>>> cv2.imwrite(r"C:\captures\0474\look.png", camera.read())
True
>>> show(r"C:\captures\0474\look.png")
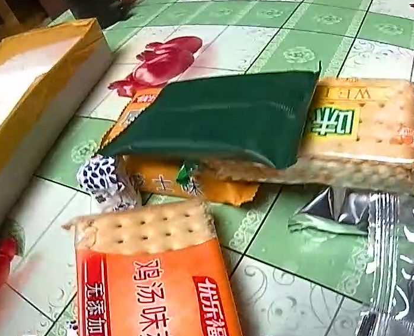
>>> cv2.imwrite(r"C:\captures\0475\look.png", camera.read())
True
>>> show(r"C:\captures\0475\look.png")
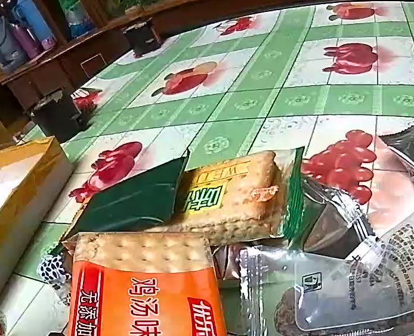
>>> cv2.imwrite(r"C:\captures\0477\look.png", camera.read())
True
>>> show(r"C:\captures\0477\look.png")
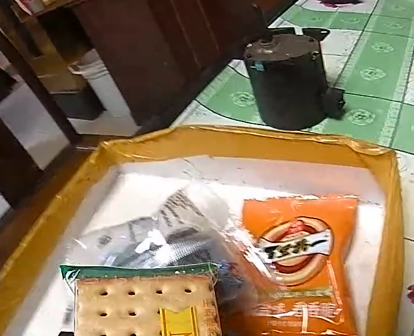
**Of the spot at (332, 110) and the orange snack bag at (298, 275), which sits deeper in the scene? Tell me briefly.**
That would be the spot at (332, 110).

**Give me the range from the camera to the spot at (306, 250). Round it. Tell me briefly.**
It's roughly 7 inches from the lens.

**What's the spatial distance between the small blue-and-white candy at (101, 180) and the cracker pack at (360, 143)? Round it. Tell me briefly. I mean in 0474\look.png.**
Somewhere around 4 inches.

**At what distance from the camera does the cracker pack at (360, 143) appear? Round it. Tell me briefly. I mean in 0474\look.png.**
That's 5 inches.

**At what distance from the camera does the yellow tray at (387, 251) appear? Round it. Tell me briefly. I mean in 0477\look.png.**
Depth: 5 inches.

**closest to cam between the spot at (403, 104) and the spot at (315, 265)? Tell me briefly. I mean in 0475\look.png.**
The nearer one is the spot at (315, 265).

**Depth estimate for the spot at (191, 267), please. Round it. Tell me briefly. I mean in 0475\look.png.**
The camera is 5 inches from the spot at (191, 267).

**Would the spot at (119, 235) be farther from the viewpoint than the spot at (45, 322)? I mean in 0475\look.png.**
No.

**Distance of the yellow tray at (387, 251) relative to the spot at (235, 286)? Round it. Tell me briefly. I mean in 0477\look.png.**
Close to 3 inches.

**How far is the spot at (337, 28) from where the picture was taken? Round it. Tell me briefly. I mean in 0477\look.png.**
15 inches.

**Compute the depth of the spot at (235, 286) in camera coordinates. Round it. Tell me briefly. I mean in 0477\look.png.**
6 inches.

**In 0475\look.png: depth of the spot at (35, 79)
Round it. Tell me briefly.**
About 62 inches from the camera.

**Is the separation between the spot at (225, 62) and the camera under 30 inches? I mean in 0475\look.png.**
Yes.

